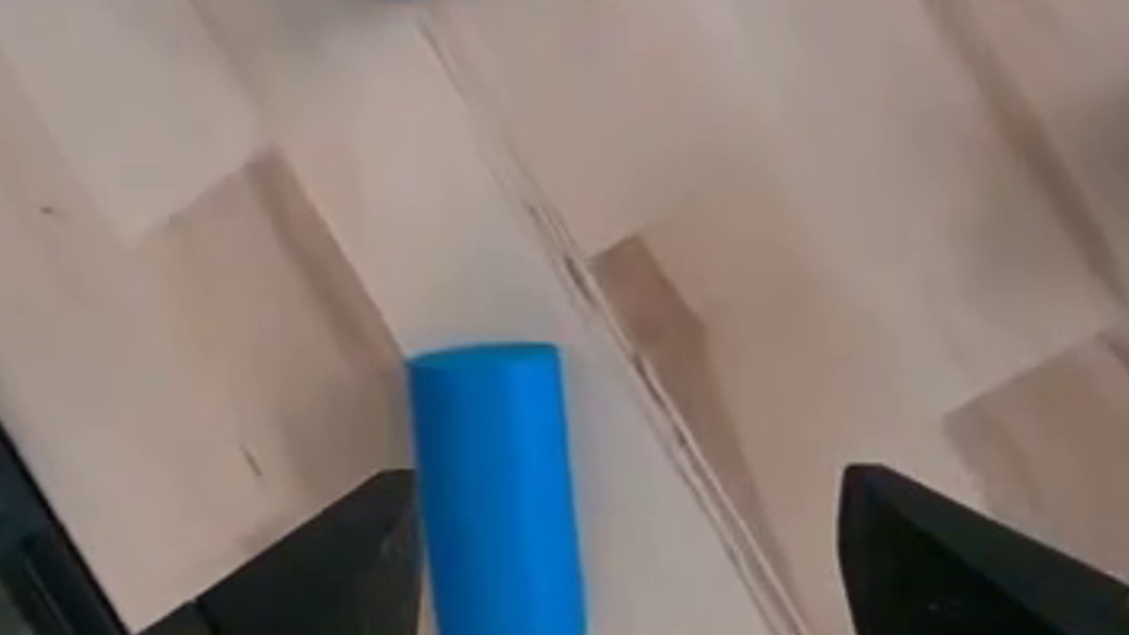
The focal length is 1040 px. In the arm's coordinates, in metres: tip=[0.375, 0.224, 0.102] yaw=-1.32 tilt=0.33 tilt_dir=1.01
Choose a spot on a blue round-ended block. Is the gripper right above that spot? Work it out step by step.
Blue round-ended block: pixel (486, 387)
Where the gripper would land: (719, 357)
Offset right in the picture ≈ -0.041 m
Offset up in the picture ≈ -0.002 m
Picture right, in the arm's axes = (cos(yaw), sin(yaw)) = (cos(-1.32), sin(-1.32)) = (0.248, -0.969)
Picture up, in the arm's axes = (-sin(yaw), cos(yaw)) = (0.969, 0.248)
Move = offset right × picture right + offset up × picture up = -0.041 × (0.248, -0.969) + (-0.002) × (0.969, 0.248) = (-0.012, 0.039) m
Goal = tip + move = (0.375, 0.224) + (-0.012, 0.039) = (0.363, 0.263) m
Length of the move = √((-0.012)² + 0.039²) = 0.041 m
Lined up (within 0.02 m)? 0.041 ≥ 0.02, so no
